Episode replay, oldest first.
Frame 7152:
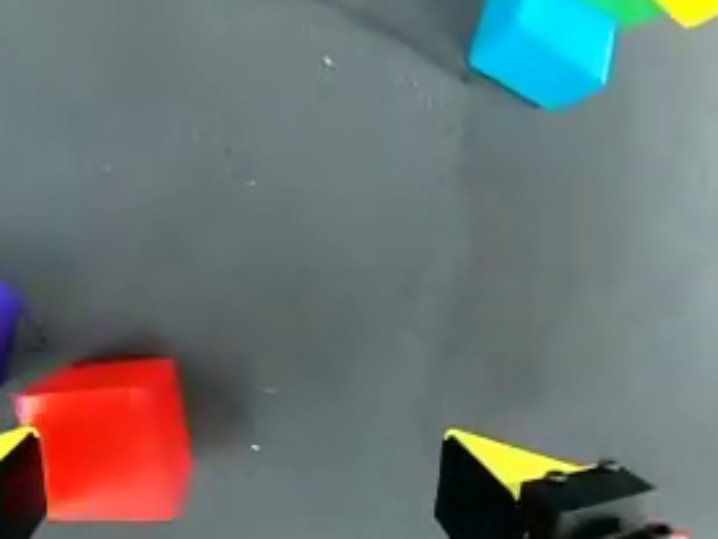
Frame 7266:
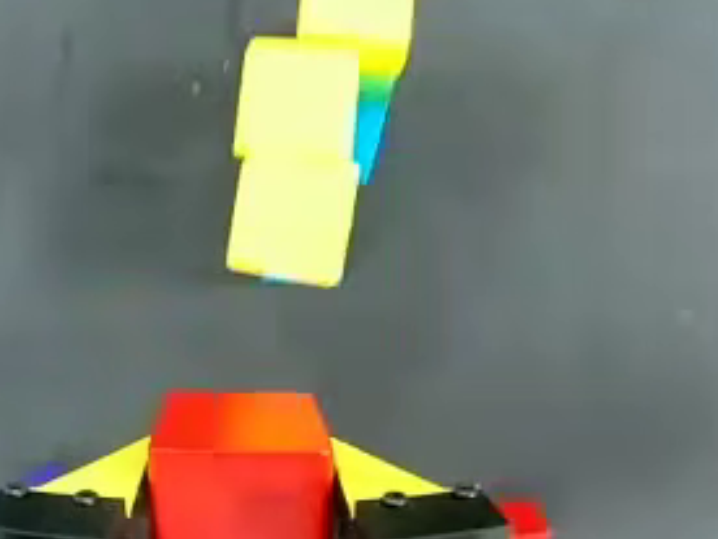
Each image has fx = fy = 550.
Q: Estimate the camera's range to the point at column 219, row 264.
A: Approximately 23.3 cm
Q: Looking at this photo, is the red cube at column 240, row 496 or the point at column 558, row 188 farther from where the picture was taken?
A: The point at column 558, row 188
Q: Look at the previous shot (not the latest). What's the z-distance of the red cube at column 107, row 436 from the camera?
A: Approximately 10.2 cm
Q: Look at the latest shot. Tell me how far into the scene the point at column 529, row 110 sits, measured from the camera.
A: Approximately 22.8 cm
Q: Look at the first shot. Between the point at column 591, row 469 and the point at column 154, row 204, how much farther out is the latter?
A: Approximately 4.7 cm
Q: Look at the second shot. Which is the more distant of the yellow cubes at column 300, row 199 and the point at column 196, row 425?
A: The yellow cubes at column 300, row 199
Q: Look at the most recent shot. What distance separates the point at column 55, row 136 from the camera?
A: Approximately 22.8 cm
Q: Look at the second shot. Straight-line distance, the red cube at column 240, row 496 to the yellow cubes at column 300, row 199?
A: Approximately 8.0 cm
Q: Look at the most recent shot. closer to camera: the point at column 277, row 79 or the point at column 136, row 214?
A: The point at column 277, row 79
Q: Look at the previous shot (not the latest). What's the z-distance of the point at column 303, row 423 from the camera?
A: Approximately 14.3 cm
